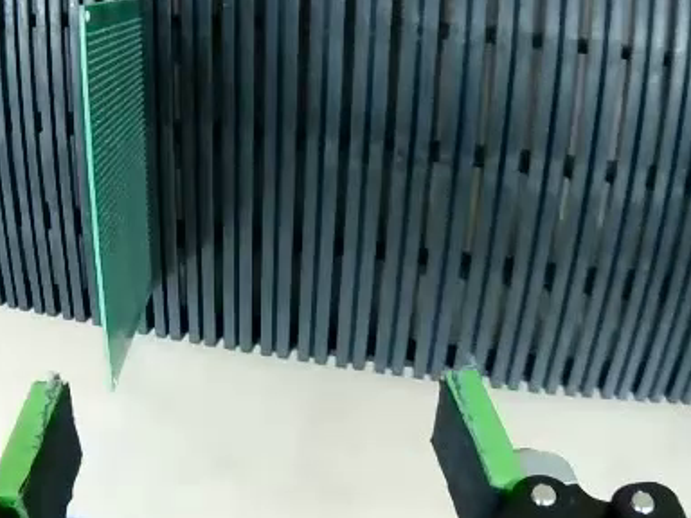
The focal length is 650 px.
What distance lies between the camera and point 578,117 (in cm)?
21.3

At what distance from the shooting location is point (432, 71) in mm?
213

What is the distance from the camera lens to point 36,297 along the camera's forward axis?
0.276 metres

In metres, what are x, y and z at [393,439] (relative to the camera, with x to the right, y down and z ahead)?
(0.023, 0.083, 0.293)

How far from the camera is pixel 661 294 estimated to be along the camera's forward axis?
0.232 meters

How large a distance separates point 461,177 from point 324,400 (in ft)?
0.407

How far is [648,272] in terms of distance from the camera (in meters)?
0.229

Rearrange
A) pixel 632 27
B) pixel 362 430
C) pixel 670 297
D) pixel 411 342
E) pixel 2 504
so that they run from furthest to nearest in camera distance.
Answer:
pixel 362 430, pixel 411 342, pixel 670 297, pixel 632 27, pixel 2 504

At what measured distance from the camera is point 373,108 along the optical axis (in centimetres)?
22.1

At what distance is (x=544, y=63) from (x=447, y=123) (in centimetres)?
3.9

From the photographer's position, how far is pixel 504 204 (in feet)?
0.745

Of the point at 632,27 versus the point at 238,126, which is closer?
the point at 632,27

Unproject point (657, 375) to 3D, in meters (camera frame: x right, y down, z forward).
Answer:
(0.129, 0.049, 0.246)

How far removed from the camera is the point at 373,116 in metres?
0.222

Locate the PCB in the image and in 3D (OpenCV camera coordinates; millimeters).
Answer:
[119,189], at (-74, -22, 205)

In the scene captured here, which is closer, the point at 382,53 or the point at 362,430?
the point at 382,53

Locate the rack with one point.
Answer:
(441,126)

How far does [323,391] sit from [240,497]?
8.9cm

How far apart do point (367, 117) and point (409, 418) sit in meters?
0.137
